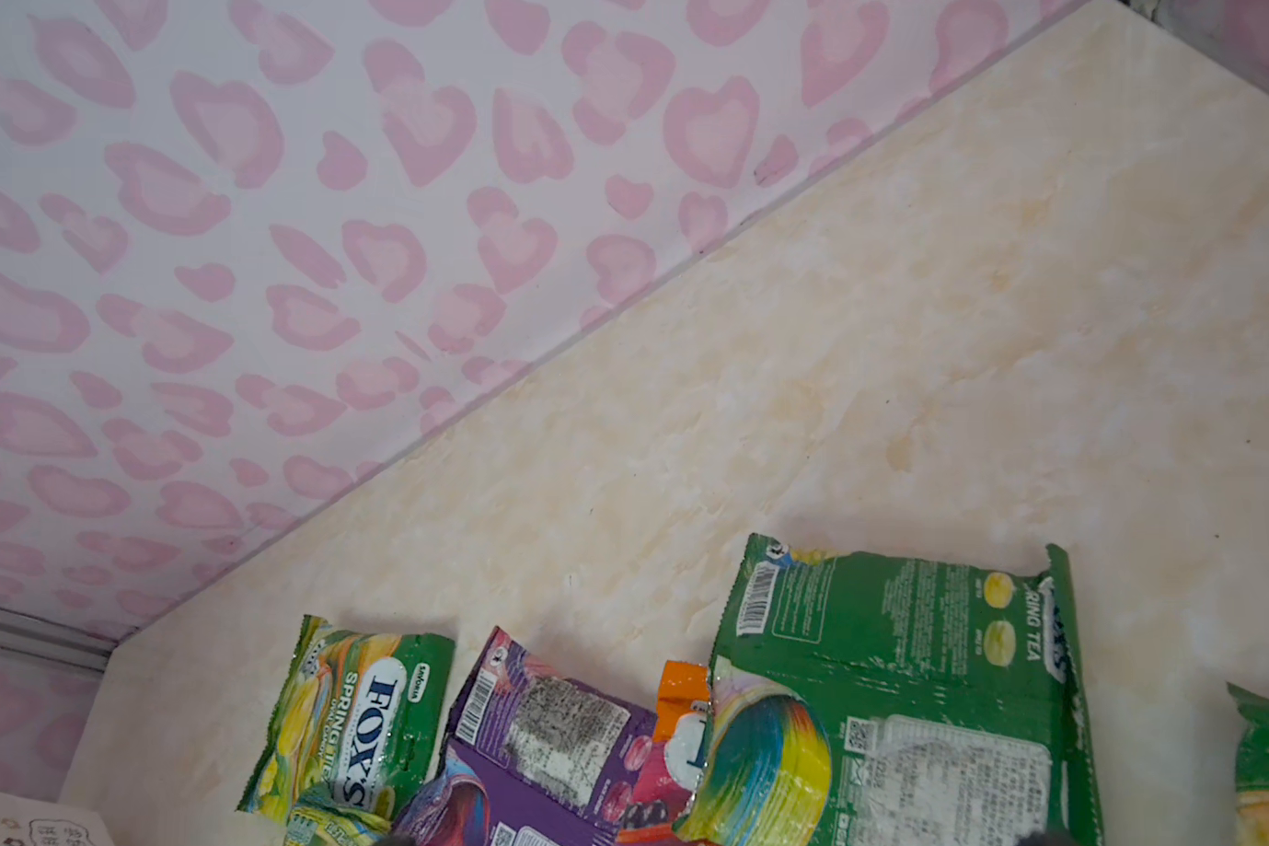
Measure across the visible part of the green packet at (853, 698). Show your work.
Actual span ≈ 14.7 cm
Edge pixels: (711, 668), (1091, 749)
Span in the image = sqrt((1091 - 711)^2 + (749 - 668)^2) = 389 px
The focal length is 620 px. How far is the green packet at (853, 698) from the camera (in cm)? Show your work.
Distance from the camera = focal length * actual span / span in the image = 620 * 14.7 / 389 = 23.4 cm
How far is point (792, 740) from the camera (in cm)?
24.6
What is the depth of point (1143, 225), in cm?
32.4
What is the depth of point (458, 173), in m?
0.449
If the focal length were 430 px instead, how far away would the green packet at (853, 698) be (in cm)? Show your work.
Distance from the camera = focal length * actual span / span in the image = 430 * 14.7 / 389 = 16.2 cm
